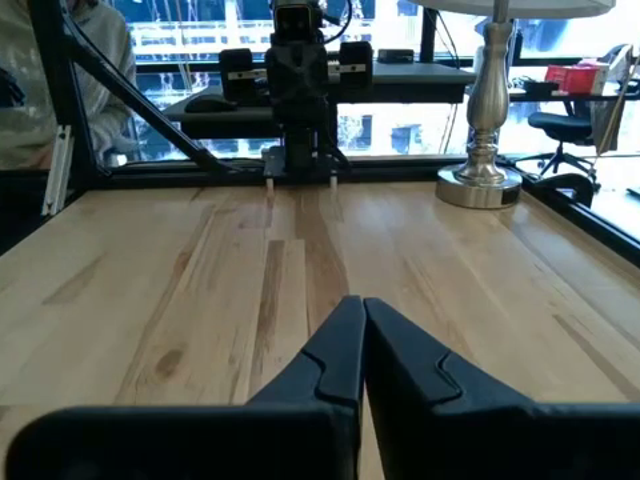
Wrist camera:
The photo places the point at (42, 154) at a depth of 760 millimetres.
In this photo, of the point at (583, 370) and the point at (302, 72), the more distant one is the point at (302, 72).
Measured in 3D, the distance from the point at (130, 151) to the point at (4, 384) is 548 millimetres.
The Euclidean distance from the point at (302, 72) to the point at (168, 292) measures 302 millimetres.
